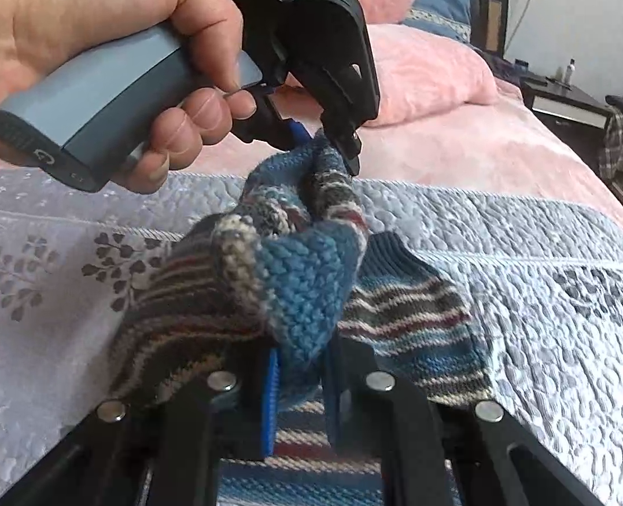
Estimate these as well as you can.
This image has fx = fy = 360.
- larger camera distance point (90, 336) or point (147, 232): point (147, 232)
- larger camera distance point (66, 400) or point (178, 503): point (66, 400)
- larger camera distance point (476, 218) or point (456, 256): point (476, 218)
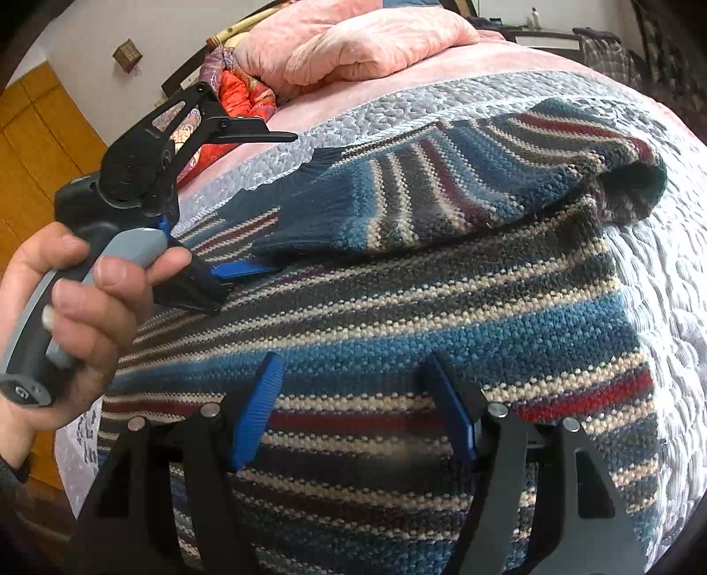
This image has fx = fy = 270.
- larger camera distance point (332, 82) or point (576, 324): point (332, 82)
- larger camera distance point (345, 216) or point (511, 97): point (511, 97)
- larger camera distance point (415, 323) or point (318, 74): point (318, 74)
